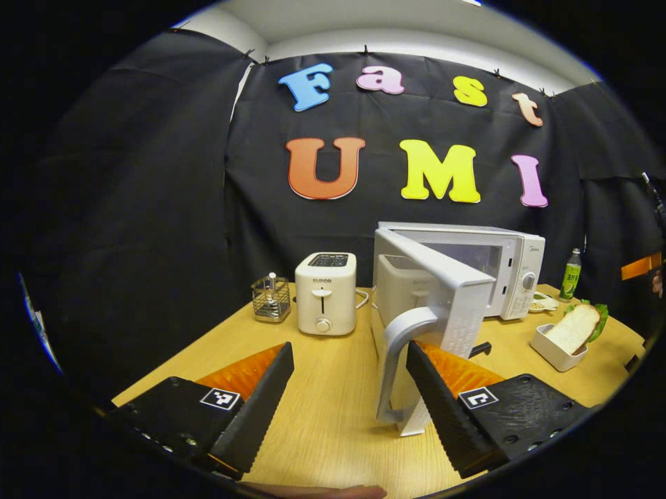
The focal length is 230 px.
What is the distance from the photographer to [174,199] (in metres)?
0.617

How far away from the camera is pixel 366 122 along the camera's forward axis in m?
0.795

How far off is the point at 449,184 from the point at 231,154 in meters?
0.934

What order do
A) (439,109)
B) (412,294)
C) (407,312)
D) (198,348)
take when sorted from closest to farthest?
(407,312) → (412,294) → (198,348) → (439,109)

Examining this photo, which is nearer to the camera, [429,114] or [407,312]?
[407,312]

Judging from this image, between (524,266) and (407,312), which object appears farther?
(524,266)

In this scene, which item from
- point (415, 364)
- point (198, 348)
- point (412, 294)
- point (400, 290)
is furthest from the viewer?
point (198, 348)

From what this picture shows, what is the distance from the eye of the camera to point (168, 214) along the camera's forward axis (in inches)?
23.76

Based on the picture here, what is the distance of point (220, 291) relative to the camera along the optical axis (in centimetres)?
81.0

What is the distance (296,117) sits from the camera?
810 mm

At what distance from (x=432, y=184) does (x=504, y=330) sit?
67.7 centimetres

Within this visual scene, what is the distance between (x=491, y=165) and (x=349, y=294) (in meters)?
0.919

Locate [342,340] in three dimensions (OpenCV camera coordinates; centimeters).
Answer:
(1.6, 21.1, 41.8)

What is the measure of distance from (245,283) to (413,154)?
93.6 centimetres

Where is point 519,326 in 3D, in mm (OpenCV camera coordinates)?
(455, 219, 372)

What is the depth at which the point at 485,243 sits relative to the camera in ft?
1.312

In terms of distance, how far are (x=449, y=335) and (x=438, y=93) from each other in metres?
1.170

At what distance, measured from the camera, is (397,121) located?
776 millimetres

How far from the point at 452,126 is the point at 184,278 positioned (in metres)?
1.301

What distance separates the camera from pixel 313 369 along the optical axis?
0.324 metres

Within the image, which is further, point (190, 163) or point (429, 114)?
point (429, 114)

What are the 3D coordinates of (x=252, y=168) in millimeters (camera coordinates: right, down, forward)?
(-342, -379, 826)

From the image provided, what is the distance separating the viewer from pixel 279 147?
824 millimetres
